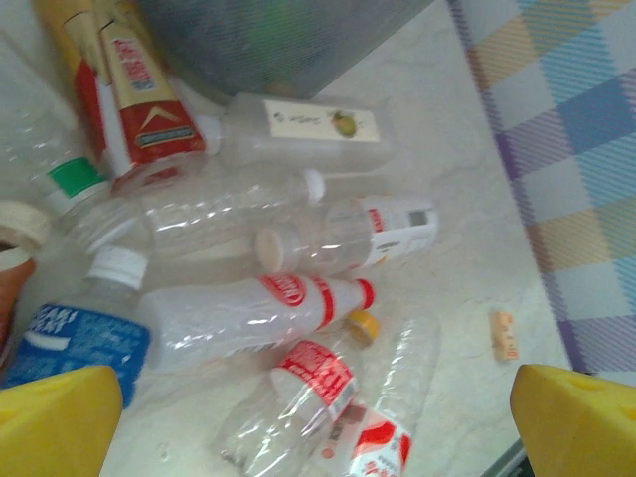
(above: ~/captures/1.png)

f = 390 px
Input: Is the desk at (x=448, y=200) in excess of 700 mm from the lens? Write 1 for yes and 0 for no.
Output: 0
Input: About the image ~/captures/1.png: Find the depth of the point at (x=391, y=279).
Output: 423 mm.
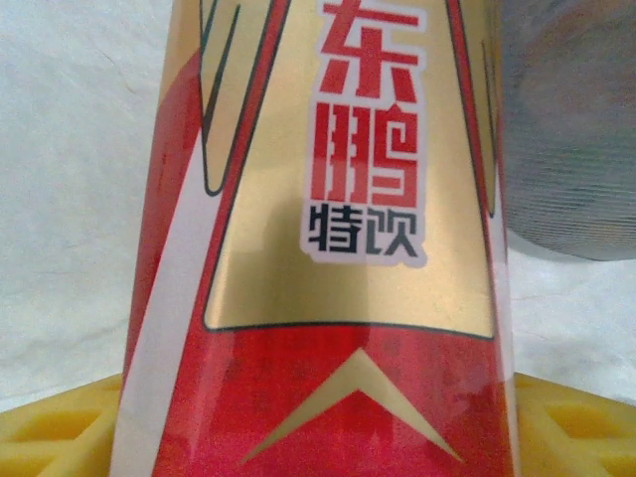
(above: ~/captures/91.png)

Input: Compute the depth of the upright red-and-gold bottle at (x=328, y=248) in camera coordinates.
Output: 52 mm.
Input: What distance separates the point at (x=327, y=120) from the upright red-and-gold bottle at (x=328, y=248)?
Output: 18 mm.
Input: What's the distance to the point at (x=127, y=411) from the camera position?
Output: 60 mm.
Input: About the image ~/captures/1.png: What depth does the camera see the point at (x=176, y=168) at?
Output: 262 mm.
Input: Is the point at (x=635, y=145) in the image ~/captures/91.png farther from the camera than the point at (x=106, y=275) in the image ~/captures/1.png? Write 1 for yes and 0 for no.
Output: 0
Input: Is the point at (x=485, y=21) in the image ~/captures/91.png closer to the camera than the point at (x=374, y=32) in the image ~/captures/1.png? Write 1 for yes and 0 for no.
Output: 1
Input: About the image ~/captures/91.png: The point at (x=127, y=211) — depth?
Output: 170 mm.
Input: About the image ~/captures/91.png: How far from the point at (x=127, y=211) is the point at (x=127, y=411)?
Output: 127 mm.
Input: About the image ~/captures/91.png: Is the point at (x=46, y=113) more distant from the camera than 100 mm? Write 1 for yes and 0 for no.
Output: 1
